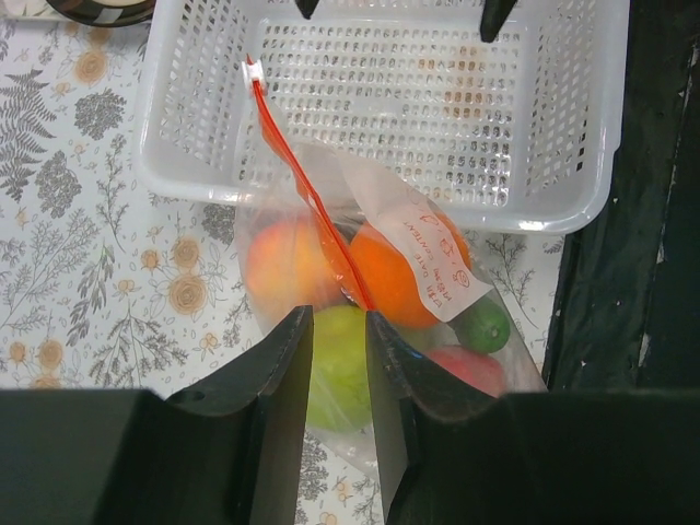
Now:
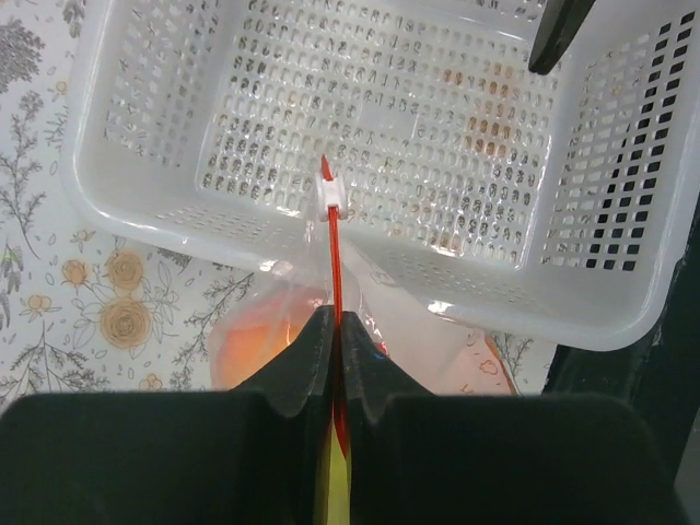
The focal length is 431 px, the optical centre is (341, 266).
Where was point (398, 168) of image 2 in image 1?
[391, 142]
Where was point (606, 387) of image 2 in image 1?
[617, 308]
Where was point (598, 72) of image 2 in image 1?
[547, 32]
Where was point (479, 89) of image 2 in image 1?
[450, 69]
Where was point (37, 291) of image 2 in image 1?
[124, 277]
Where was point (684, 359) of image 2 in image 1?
[694, 271]
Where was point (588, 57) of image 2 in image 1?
[539, 24]
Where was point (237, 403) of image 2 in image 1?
on the gripper
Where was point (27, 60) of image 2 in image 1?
[115, 114]
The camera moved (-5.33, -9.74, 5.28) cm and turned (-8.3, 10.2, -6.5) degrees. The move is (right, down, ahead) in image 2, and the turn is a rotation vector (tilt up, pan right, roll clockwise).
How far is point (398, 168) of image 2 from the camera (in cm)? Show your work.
Match in image 1: (391, 142)
Lens distortion: small
With the camera's turn undone = (391, 142) rotated by (8.3, -10.2, 6.5) degrees = (333, 75)
Disparity in y = 75 − 168 = -93 px
Pixels from centre = 75 − 266 = -191 px
Depth = (focal length × move down − pixels from centre × move ahead) ÷ disparity = (431 × (-9.74) − (-191) × 5.28) ÷ (-93) = (-4197.94 − (-1008.48)) ÷ (-93) = -3189.46 ÷ (-93) = 34.3 cm
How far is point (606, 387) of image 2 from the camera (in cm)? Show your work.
Match in image 1: (617, 308)
Lens distortion: small
With the camera's turn undone = (617, 308) rotated by (8.3, -10.2, 6.5) degrees = (515, 268)
Disparity in y = 268 − 387 = -119 px
Pixels from centre = 268 − 266 = 2 px
Depth = (focal length × move down − pixels from centre × move ahead) ÷ disparity = (431 × (-9.74) − 2 × 5.28) ÷ (-119) = (-4197.94 − 10.56) ÷ (-119) = -4208.5 ÷ (-119) = 35.4 cm
